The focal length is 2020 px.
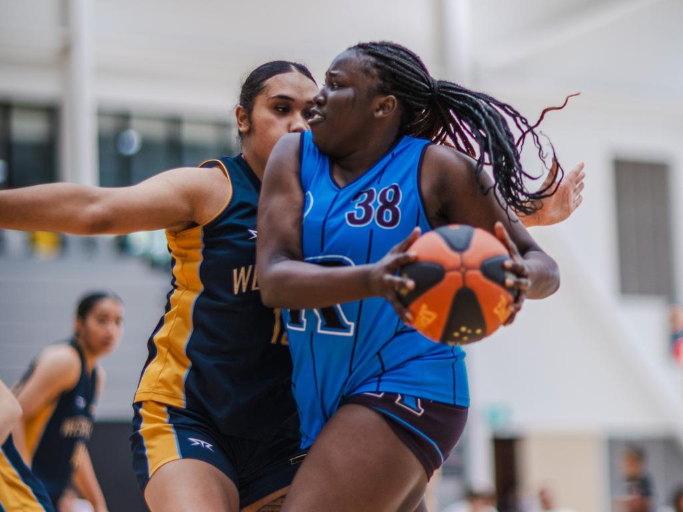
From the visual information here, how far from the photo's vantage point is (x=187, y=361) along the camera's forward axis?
248 inches

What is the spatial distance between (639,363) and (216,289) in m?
33.0

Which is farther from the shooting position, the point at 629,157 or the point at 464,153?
the point at 629,157

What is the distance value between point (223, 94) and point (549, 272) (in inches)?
1252

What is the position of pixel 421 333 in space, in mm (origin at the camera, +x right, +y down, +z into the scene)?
(196, 189, 4908)

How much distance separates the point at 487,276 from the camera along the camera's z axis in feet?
15.4

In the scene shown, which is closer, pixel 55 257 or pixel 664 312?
pixel 55 257

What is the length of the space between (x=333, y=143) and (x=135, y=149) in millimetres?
32501

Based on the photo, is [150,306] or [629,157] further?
[629,157]

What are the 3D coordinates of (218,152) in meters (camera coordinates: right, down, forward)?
(-2.36, -1.99, 38.65)

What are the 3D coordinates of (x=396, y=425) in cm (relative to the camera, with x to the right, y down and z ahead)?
(14, 43, 515)

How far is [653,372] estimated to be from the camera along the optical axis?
1522 inches

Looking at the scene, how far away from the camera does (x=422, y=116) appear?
5808 mm

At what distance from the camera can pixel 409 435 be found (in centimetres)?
518

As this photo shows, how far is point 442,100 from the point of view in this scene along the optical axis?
574 centimetres

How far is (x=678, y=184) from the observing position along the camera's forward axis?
42.4 metres

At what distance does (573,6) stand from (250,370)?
31.1 meters

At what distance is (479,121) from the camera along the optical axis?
5.62m

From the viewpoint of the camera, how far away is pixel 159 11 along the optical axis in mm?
34600

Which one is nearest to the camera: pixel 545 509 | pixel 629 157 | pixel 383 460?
pixel 383 460

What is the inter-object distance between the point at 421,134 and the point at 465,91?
0.81ft

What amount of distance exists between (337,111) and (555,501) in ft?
112

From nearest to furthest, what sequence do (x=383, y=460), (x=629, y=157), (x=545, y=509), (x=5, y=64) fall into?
(x=383, y=460) < (x=545, y=509) < (x=5, y=64) < (x=629, y=157)
